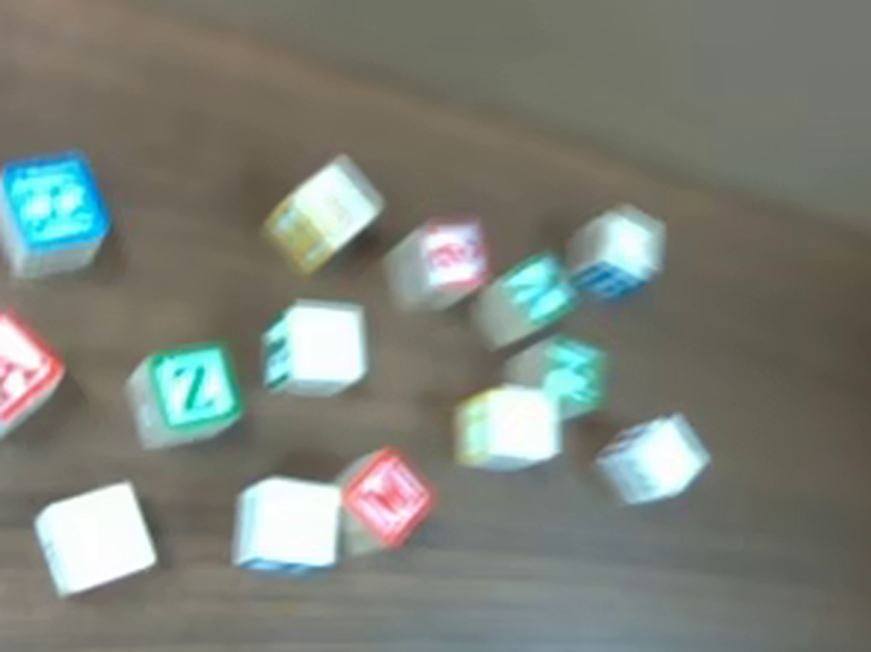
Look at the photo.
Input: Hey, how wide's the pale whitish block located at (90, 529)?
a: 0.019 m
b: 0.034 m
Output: b
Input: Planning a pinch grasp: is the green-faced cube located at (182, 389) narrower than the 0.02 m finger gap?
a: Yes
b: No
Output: b
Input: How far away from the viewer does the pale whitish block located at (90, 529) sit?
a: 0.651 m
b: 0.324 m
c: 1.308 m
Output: b
